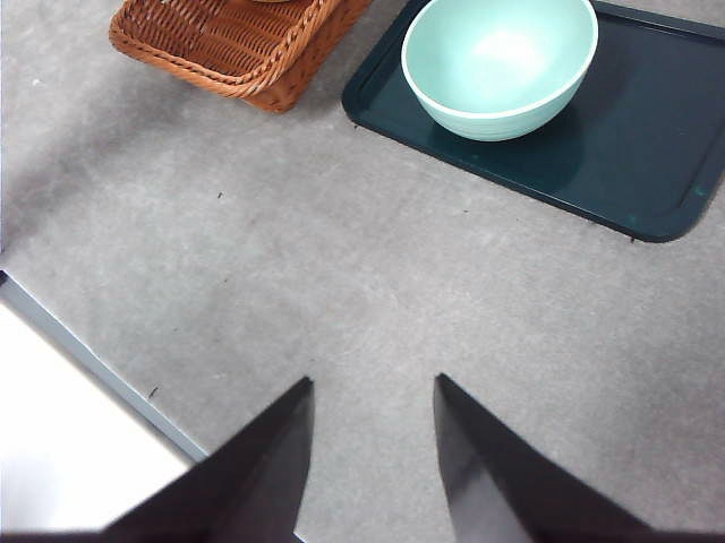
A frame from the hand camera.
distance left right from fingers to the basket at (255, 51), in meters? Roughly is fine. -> 0.10 m to the left
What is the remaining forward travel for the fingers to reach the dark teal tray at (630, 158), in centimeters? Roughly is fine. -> Approximately 23 cm
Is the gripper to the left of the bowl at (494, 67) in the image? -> Yes
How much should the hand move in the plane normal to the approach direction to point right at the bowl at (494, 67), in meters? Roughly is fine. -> 0.09 m to the right; 0.07 m up
